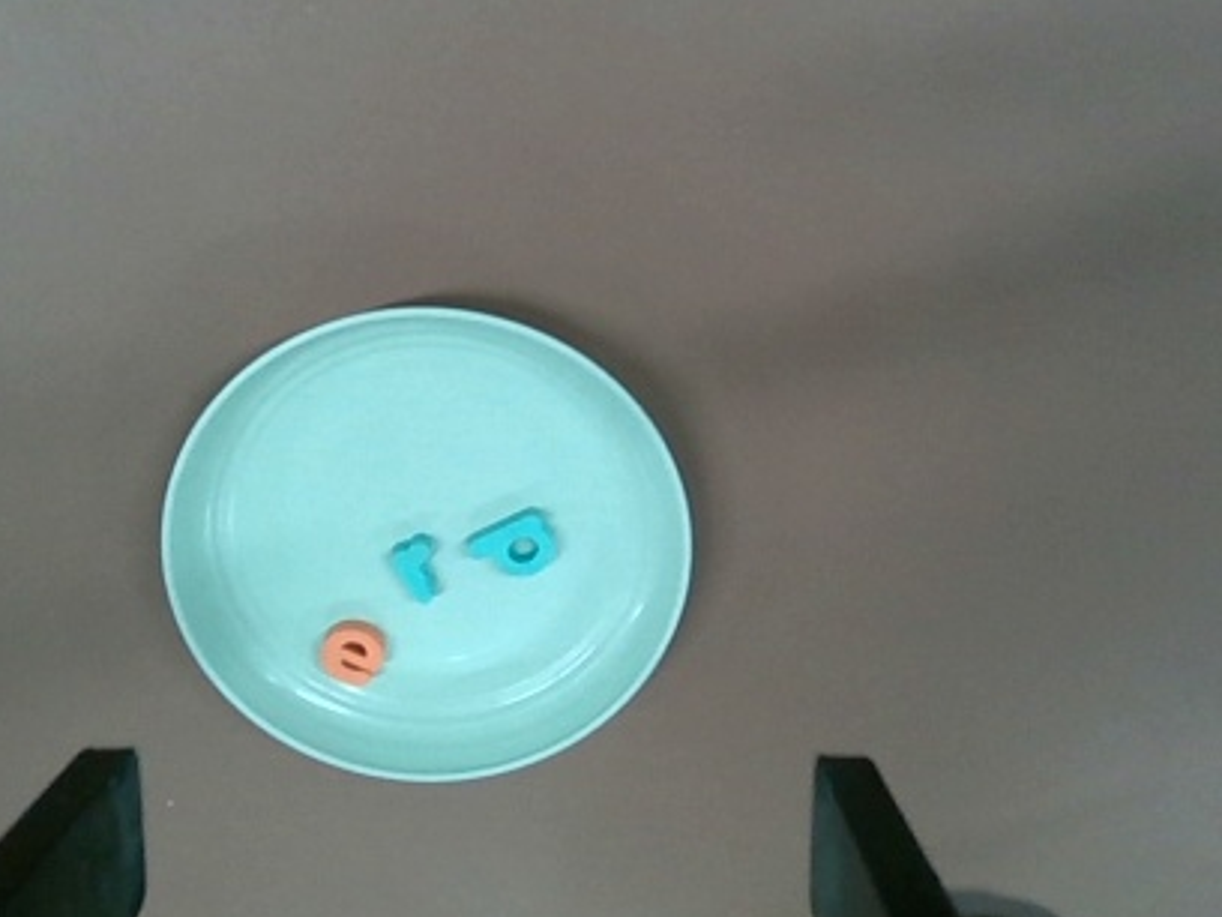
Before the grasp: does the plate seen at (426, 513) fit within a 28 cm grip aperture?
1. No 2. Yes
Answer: 2
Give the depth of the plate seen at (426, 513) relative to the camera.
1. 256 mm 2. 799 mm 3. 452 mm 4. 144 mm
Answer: 3
